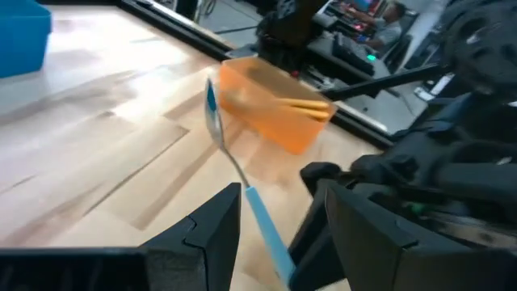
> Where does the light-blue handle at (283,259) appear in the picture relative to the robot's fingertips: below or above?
below
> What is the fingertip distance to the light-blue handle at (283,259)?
6.5 centimetres
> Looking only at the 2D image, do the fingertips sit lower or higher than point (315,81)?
lower
